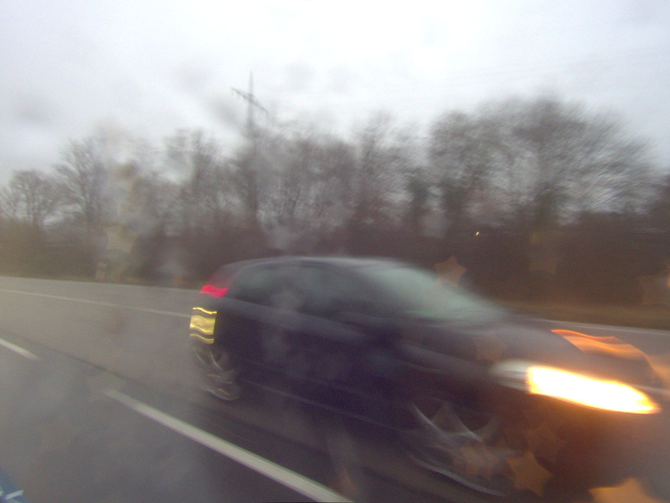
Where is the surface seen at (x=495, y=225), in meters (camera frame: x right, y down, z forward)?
(6.25, -0.98, 16.70)

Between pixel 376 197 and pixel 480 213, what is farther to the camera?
pixel 376 197

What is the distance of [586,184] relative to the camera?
55.5 feet

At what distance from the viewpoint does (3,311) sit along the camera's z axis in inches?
430

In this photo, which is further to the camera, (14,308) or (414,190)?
(414,190)

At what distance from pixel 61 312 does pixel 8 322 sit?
162 cm

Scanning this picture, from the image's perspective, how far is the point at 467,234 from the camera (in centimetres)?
1782

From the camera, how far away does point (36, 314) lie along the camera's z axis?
10.6m

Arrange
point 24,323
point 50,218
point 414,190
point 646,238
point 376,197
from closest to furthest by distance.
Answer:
point 24,323 → point 646,238 → point 376,197 → point 414,190 → point 50,218

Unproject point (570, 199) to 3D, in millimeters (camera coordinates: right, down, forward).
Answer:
(10221, -2182, 18786)

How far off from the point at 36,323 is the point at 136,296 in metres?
5.39

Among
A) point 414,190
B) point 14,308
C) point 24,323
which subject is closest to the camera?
point 24,323

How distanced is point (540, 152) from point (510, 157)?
170 cm

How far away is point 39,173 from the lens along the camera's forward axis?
6638 centimetres

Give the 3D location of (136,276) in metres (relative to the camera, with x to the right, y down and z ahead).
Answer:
(-13.48, 1.64, 27.66)

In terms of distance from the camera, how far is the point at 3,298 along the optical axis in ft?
48.0

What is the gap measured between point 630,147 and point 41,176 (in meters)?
79.2

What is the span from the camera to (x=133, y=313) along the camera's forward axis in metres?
10.4

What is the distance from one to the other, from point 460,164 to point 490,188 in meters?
9.85

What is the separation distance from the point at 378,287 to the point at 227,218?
90.6 feet

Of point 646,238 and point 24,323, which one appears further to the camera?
point 646,238

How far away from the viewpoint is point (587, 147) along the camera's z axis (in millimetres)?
27932

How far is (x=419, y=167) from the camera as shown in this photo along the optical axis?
27284 millimetres
